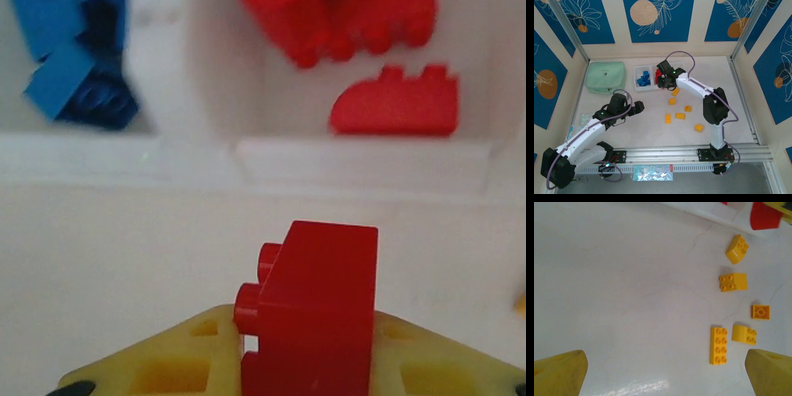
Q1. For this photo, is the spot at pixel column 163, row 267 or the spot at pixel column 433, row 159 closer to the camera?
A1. The spot at pixel column 433, row 159, it seems.

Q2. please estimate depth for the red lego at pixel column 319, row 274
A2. The depth is 3.5 in.

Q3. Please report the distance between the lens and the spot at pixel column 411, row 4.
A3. Around 6.3 in.

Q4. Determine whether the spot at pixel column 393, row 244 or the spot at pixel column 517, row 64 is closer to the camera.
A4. The spot at pixel column 517, row 64, by the look of it.

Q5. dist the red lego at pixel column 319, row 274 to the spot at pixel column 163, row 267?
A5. The distance is about 6.3 in.

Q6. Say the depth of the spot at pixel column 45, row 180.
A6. Approximately 8.6 in.

